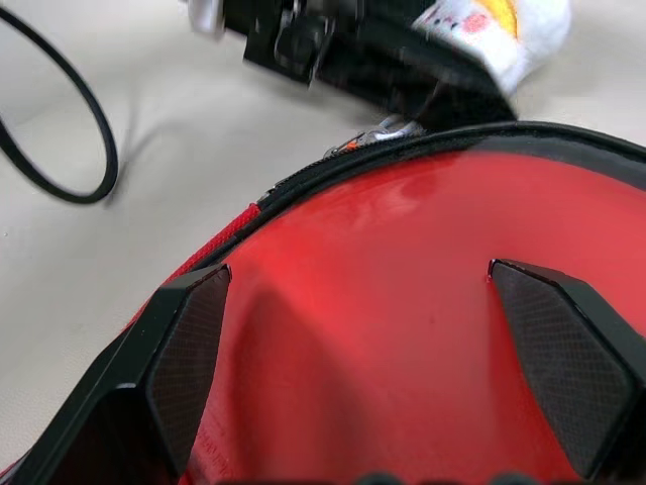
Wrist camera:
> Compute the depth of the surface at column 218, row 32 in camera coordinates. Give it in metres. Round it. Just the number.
0.15
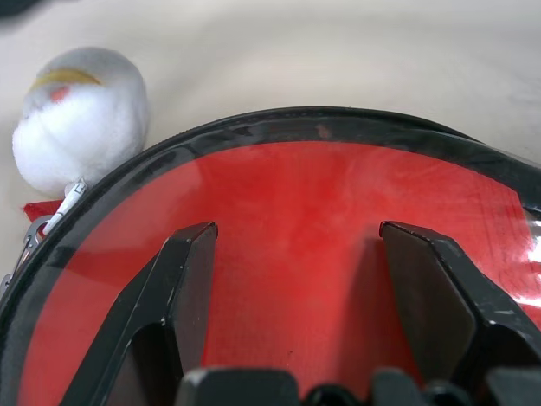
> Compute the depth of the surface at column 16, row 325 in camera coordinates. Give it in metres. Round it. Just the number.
0.10
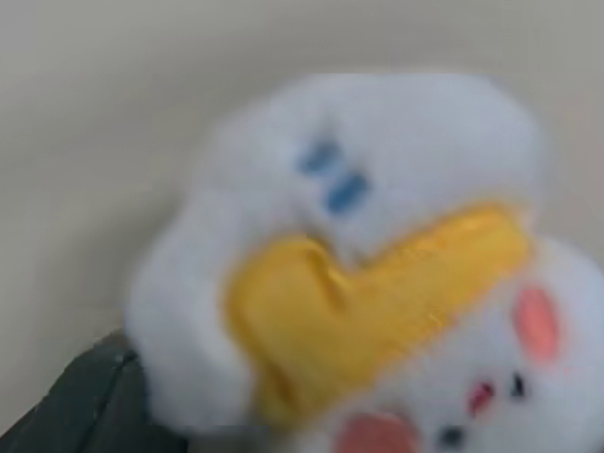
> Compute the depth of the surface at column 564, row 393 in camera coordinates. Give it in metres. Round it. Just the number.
0.08
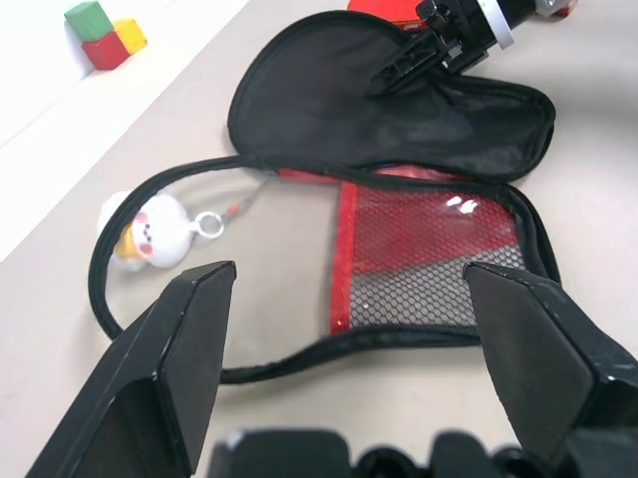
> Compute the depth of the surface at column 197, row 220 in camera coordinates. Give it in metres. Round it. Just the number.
0.29
